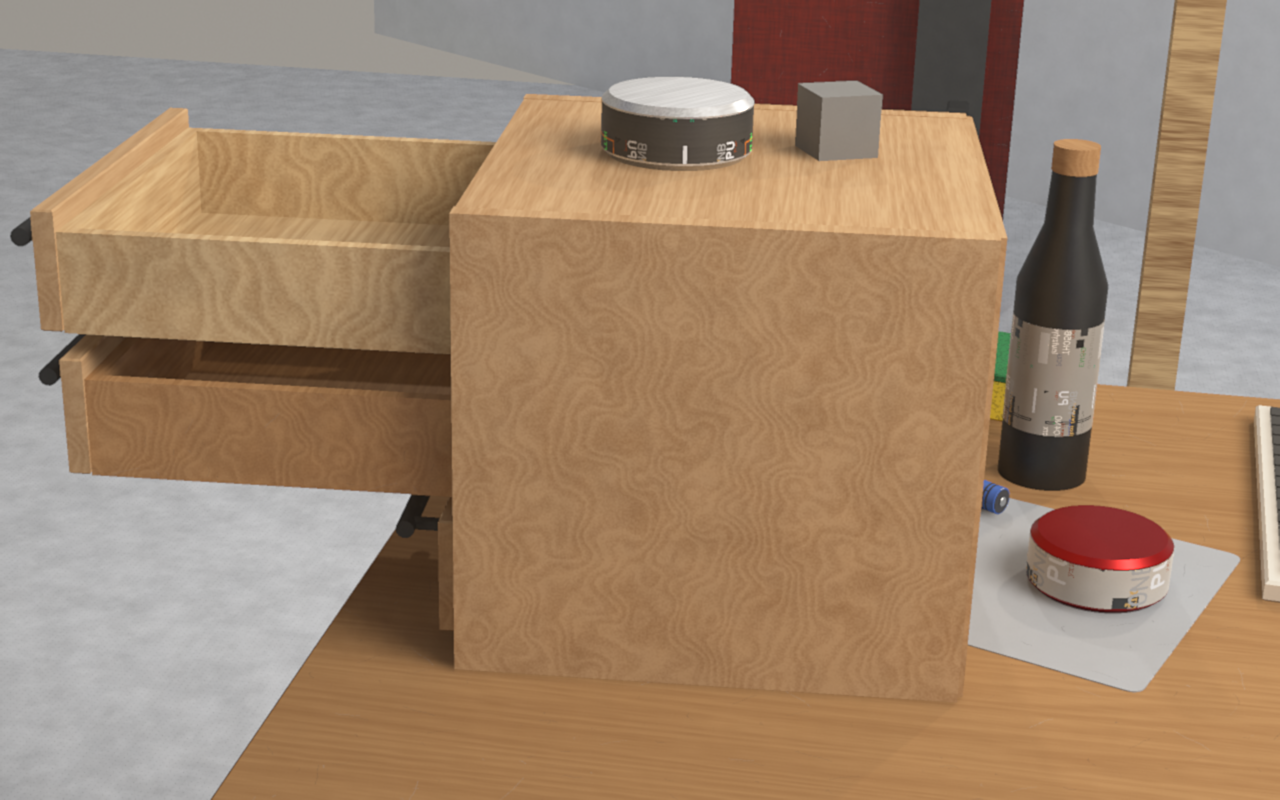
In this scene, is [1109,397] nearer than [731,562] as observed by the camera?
No

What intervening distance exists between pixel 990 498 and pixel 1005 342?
0.798ft

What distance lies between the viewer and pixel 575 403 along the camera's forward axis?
101.8 cm

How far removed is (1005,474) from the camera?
1343 mm

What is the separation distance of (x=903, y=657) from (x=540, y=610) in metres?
0.196

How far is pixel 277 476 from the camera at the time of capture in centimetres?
107.1

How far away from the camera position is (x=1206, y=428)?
4.723 feet

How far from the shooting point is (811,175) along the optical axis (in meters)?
1.074

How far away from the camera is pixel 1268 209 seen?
4.375 m

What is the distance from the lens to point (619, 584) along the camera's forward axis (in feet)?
3.459

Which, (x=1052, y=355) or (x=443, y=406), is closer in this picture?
(x=443, y=406)

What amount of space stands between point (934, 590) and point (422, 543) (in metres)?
0.347

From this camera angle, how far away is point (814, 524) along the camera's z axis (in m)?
1.031

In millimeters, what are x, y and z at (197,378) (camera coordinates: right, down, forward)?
(-272, -13, 1212)

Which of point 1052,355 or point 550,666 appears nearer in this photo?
point 550,666

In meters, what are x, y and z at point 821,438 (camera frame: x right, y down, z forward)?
(0.093, 0.020, 1.013)

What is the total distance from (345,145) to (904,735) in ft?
1.657

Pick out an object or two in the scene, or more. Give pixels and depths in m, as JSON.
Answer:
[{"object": "bottle", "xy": [1056, 334], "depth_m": 1.288}]
